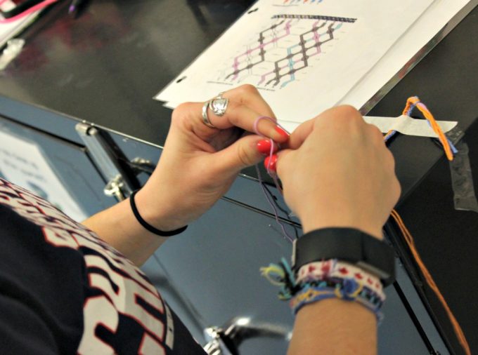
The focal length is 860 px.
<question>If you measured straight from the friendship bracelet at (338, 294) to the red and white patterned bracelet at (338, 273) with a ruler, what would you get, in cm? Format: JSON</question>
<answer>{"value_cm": 1.3}</answer>
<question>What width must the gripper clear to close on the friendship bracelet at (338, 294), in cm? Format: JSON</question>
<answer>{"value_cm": 0.9}</answer>
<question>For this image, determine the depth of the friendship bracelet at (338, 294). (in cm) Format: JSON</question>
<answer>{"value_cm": 54.6}</answer>
